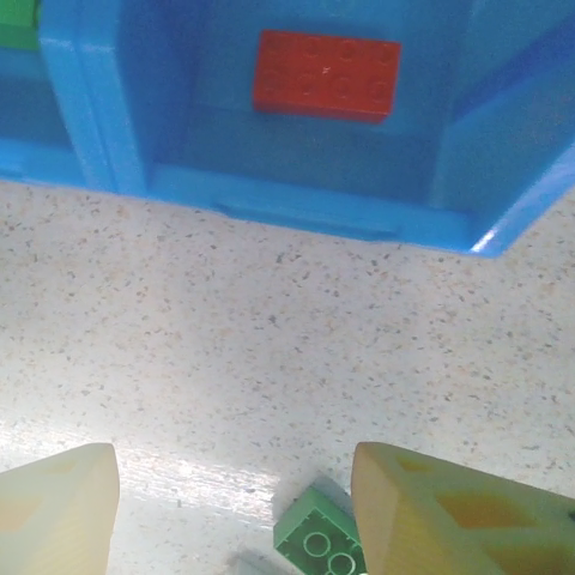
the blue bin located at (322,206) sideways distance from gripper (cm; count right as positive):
4
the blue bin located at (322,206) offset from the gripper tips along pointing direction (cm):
11
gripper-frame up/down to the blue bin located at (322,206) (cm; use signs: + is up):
2
